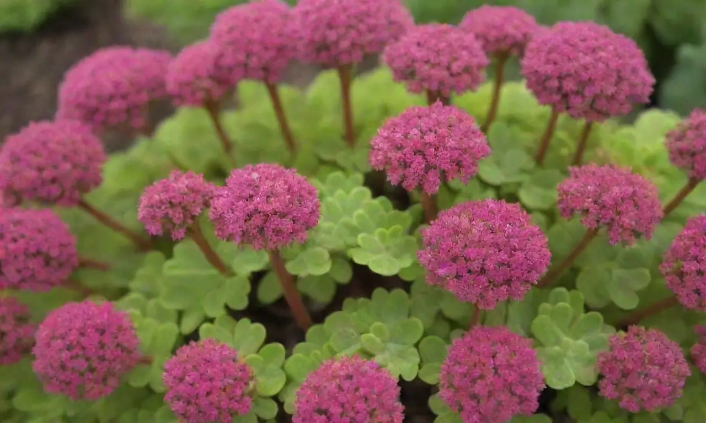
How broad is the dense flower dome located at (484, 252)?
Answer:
About 66 millimetres.
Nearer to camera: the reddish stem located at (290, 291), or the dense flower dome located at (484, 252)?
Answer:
The dense flower dome.
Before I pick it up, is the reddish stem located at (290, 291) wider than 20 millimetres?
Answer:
No.
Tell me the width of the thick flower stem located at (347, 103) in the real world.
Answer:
About 6 millimetres.
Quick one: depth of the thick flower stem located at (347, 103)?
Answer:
About 584 millimetres.
